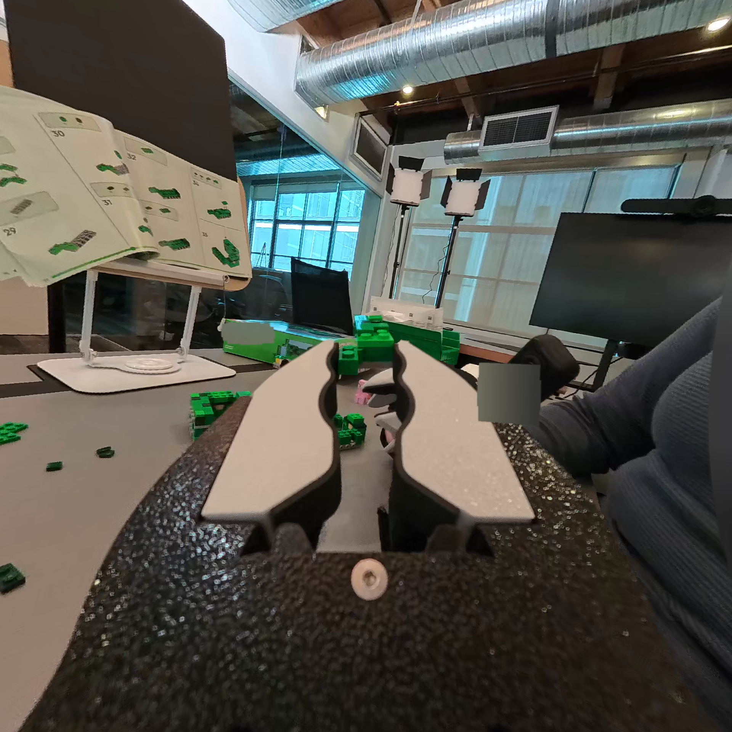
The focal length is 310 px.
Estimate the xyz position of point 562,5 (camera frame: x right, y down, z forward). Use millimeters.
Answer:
(1193, -2186, 1861)

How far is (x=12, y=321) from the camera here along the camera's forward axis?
8.929 ft

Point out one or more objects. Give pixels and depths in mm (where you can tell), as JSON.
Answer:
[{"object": "green lego box", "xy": [285, 341]}, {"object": "open instruction booklet", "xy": [119, 198], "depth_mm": 370}, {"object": "white stand", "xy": [134, 368], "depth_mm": 468}]

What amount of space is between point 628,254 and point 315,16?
3.518m

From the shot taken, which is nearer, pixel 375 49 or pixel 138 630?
pixel 138 630

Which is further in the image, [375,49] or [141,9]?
[375,49]

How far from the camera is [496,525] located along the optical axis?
0.202 ft

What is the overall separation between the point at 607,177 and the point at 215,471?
16.282 ft

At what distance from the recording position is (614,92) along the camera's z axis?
3.111 metres

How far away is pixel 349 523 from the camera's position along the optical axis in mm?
240

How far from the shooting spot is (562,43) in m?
2.036

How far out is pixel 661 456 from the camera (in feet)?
0.853

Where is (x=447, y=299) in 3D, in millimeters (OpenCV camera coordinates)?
(1211, -1000, 4591)

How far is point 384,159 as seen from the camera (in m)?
4.340

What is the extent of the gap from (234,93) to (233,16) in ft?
4.198

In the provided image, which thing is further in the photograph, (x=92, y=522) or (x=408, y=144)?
(x=408, y=144)

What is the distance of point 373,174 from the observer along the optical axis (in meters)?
4.239

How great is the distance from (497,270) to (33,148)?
455.2 centimetres
